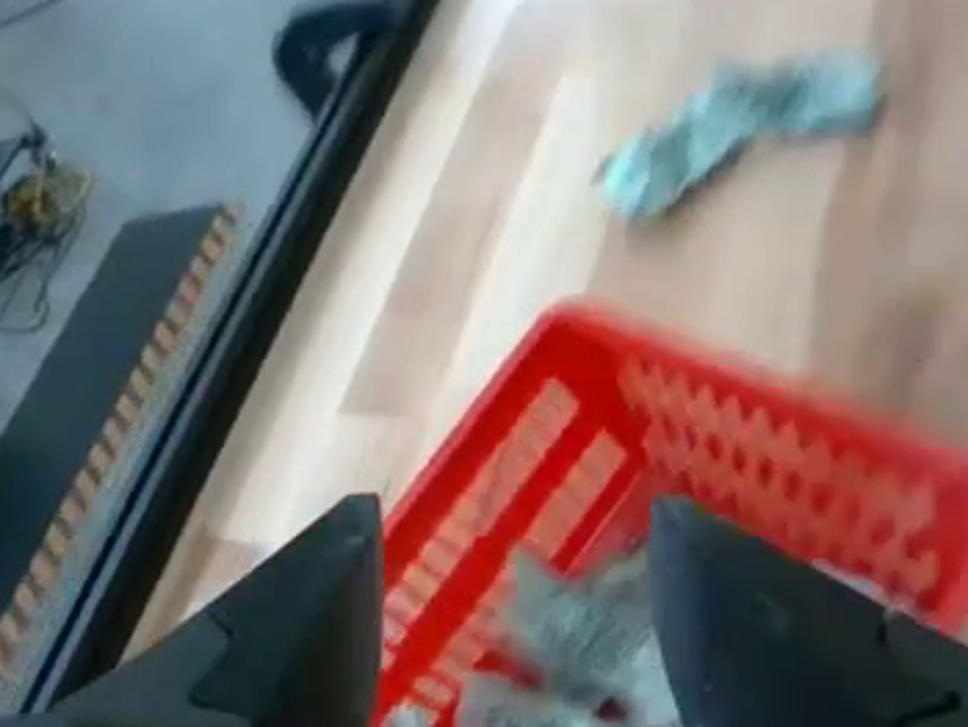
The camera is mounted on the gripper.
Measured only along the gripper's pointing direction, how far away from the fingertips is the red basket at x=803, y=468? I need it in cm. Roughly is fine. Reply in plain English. 7 centimeters from the fingertips.
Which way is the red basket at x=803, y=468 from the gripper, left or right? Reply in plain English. That's right.
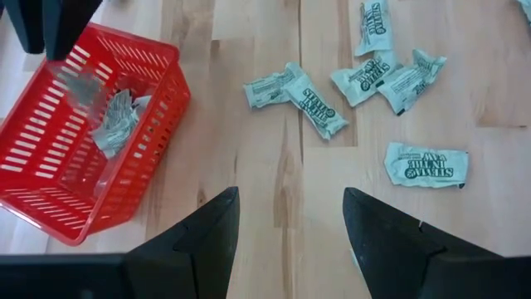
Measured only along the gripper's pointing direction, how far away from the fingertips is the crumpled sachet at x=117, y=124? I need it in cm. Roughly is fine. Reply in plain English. 13 centimeters from the fingertips.
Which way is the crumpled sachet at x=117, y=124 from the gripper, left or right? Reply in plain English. That's left.
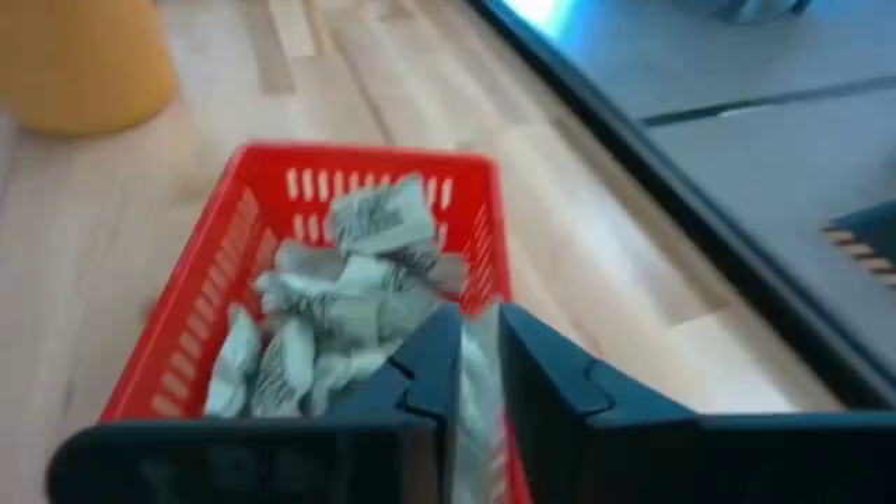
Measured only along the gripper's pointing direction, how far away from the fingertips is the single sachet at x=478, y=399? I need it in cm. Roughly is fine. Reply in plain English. 1 centimeter from the fingertips.
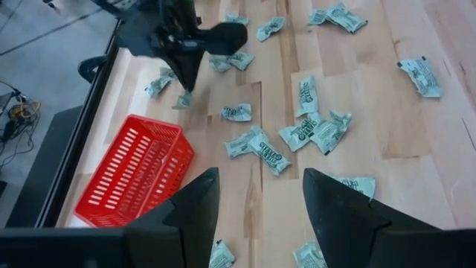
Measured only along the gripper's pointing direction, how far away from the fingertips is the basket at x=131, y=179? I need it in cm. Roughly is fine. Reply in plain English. 22 centimeters from the fingertips.
